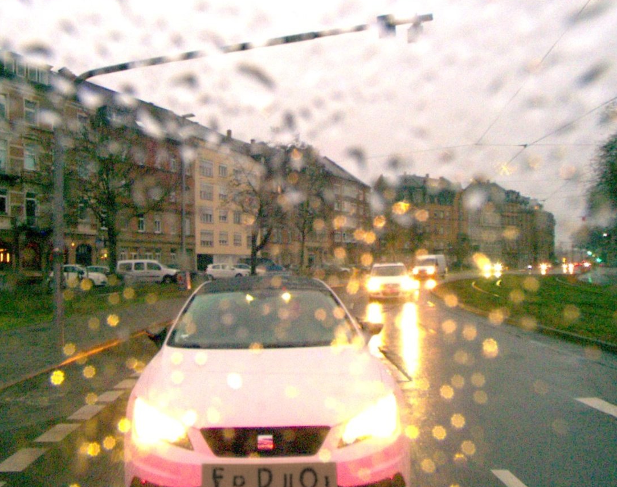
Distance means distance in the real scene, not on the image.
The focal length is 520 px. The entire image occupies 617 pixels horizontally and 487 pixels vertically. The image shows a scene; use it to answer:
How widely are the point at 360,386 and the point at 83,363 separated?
737 centimetres

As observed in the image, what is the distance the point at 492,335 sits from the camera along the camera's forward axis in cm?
1168

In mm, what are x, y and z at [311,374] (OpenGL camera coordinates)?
(-4, -907, -3567)

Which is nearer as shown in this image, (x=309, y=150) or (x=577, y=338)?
(x=577, y=338)

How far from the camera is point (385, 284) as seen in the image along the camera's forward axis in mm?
22460

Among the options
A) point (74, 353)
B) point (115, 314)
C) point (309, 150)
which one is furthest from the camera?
point (309, 150)

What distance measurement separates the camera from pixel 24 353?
9.23 m

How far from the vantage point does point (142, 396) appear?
3281mm

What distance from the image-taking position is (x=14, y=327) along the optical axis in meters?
12.6

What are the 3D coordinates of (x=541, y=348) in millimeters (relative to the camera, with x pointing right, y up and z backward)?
(4085, -1918, -9840)

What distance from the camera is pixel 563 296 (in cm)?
2212

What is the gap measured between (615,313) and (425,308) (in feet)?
17.8

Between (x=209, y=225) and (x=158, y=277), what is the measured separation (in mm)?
25394

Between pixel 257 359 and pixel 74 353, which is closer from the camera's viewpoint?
pixel 257 359

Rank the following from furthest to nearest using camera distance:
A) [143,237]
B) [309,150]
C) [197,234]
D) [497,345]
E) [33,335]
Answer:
1. [197,234]
2. [143,237]
3. [309,150]
4. [33,335]
5. [497,345]

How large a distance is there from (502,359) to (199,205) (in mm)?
51883

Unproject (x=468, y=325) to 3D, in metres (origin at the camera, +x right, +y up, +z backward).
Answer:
(3.89, -2.08, -13.53)

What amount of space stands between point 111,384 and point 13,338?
5.19m

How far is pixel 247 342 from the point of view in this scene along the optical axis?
5.65m

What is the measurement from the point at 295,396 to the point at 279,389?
13 cm

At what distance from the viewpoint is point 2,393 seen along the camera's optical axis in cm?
664

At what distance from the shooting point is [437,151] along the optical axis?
21.4m

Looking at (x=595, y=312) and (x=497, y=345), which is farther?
(x=595, y=312)
